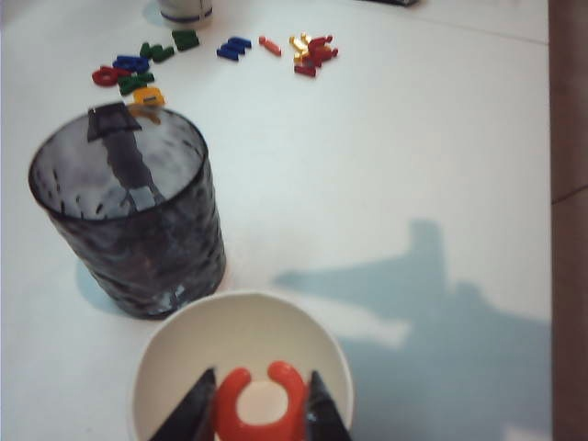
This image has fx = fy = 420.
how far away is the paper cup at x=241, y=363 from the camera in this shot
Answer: Approx. 176 mm.
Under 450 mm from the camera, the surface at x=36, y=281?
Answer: Yes.
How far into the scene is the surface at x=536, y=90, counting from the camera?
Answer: Approx. 401 mm.
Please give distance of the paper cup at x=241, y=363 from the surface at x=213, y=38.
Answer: Approx. 370 mm.
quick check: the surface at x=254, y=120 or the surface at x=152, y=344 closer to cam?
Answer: The surface at x=152, y=344.
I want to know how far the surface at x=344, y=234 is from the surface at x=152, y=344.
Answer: Approx. 165 mm.
